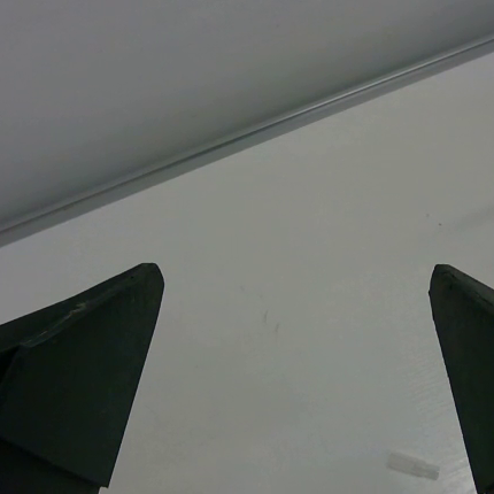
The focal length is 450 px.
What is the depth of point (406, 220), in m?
0.436
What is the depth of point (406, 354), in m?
0.359
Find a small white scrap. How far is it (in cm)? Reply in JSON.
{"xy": [398, 462], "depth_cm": 31.5}
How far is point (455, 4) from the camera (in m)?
0.570
